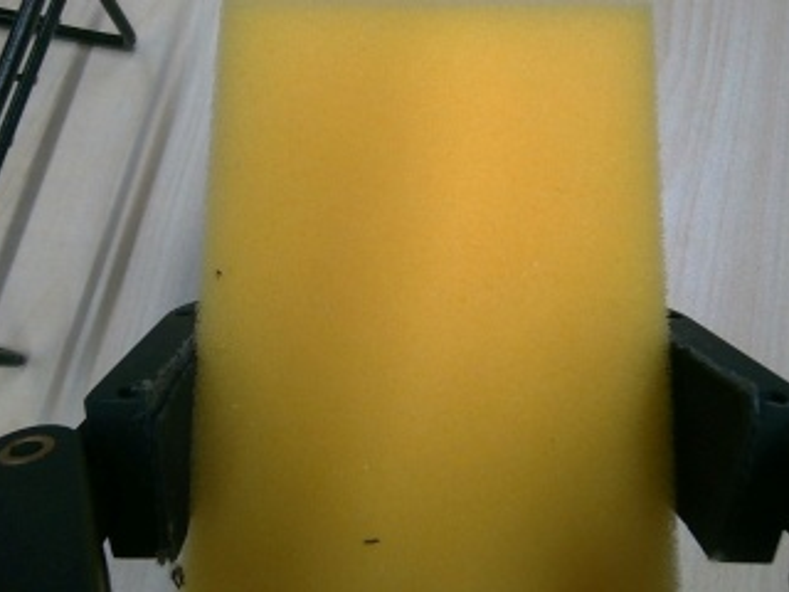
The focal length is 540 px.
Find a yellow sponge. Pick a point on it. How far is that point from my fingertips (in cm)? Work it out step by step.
Where the fingertips would meet: pixel (418, 331), depth ~ 11.4 cm
Yellow sponge: pixel (432, 450), depth ~ 7.2 cm
Ahead = object depth - fingertip depth = 7.2 - 11.4 = -4.2 cm
Right of the fingertips ~ -0.1 cm
Down from the fingertips ~ 1.3 cm
Total distance = sqrt(ahead**2 + right**2 + down**2) = sqrt((-4.2)**2 + (-0.1)**2 + 1.3**2) = 4.4 cm
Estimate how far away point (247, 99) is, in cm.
7.7
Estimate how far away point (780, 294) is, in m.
0.158
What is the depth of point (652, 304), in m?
0.079
